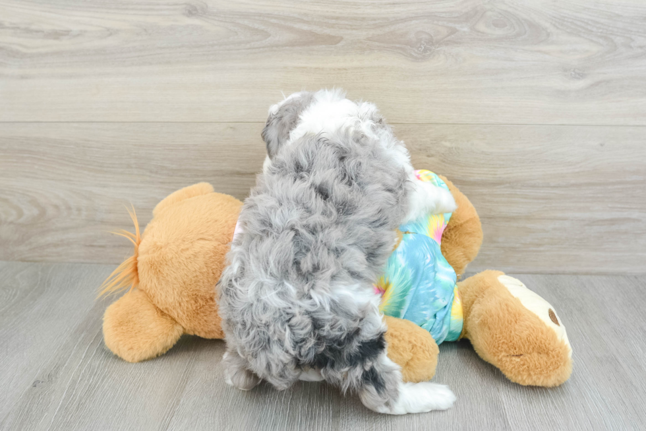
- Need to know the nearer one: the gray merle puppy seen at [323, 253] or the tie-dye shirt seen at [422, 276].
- the gray merle puppy
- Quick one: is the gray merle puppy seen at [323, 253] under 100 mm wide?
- no
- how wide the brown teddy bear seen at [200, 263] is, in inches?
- 8.4 in
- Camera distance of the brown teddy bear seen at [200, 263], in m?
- 0.608 m
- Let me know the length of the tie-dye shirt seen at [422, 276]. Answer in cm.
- 17.3 cm
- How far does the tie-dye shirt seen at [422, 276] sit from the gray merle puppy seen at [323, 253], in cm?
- 13.2 cm
